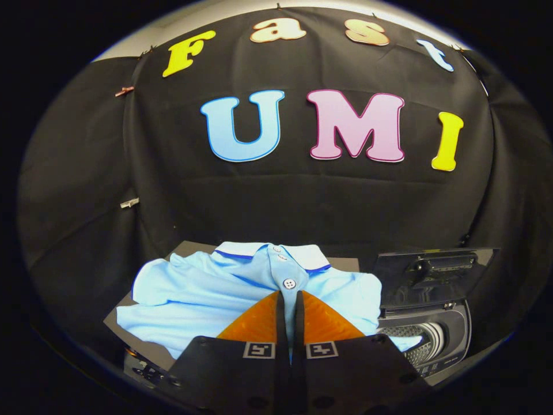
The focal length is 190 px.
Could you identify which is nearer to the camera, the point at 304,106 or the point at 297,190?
the point at 304,106

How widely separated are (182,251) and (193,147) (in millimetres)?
528

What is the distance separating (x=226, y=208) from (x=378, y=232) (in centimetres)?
70.1

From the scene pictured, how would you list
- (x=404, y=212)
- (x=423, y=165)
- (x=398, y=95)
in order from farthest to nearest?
(x=404, y=212)
(x=423, y=165)
(x=398, y=95)

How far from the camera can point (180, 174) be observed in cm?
76.9

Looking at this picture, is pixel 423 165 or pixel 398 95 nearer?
pixel 398 95

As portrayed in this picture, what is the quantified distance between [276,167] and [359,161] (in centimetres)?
31.7

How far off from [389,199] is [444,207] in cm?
33.9

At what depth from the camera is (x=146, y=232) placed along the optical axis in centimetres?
83.2

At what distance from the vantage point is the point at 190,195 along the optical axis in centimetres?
81.4

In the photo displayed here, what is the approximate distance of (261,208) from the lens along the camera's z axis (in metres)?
0.794

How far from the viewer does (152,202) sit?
0.822 metres

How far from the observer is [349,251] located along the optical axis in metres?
0.828

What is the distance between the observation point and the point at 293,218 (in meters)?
0.797

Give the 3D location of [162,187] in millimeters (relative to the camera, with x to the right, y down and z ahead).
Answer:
(-587, -118, 817)

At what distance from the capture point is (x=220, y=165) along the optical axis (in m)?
0.721

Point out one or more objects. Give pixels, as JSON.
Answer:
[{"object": "light blue polo shirt", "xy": [196, 294]}, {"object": "perforated drum", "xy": [416, 341]}, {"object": "small dark washing machine", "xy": [452, 331]}, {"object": "dark board", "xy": [154, 350]}]

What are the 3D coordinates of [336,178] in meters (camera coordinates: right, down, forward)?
(0.229, -0.129, 0.679)
